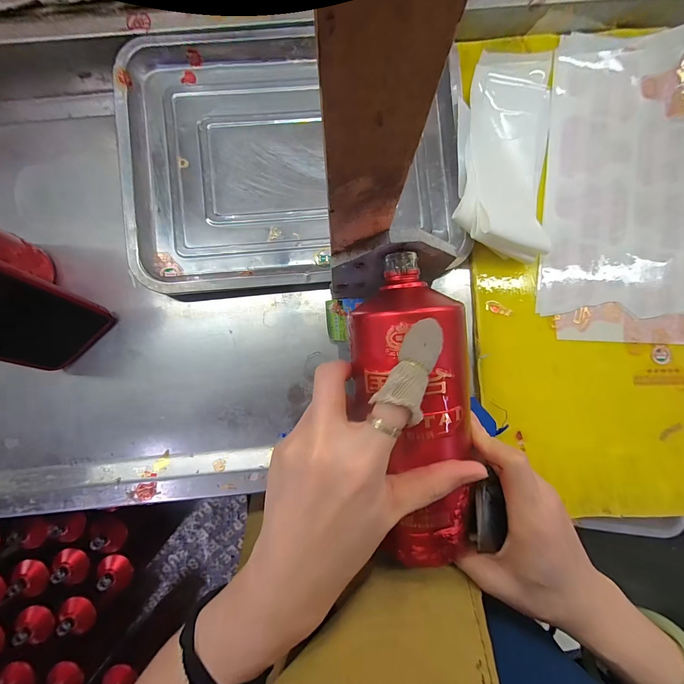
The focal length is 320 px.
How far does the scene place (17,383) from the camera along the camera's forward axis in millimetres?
319

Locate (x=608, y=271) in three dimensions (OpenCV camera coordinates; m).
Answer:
(0.279, -0.073, 0.336)

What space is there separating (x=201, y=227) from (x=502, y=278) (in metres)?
0.32

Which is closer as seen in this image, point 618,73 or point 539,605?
point 539,605

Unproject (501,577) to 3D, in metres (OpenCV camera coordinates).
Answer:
(0.113, 0.166, 0.227)

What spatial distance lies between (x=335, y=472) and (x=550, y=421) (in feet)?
0.86

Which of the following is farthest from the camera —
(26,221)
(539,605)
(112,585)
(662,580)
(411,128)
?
(662,580)

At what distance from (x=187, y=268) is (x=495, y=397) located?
341 mm

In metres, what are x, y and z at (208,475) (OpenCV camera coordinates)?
(-0.133, 0.133, 0.320)

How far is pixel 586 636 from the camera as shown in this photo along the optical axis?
0.21 metres

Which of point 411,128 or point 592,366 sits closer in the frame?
point 411,128

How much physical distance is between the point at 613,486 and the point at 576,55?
0.46 m

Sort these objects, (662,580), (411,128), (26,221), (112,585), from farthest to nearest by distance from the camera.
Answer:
(662,580)
(112,585)
(26,221)
(411,128)

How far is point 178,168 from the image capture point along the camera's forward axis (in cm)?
33.9

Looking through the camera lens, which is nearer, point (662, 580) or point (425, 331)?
point (425, 331)

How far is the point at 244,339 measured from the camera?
0.33 meters

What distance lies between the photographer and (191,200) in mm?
340

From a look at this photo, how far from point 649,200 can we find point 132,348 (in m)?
0.57

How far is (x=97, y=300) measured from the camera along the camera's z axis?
331 millimetres

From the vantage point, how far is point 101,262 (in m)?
0.35

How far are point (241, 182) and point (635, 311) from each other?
43.5cm

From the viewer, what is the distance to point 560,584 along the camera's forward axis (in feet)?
0.70

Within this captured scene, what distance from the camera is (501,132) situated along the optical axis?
1.121 feet
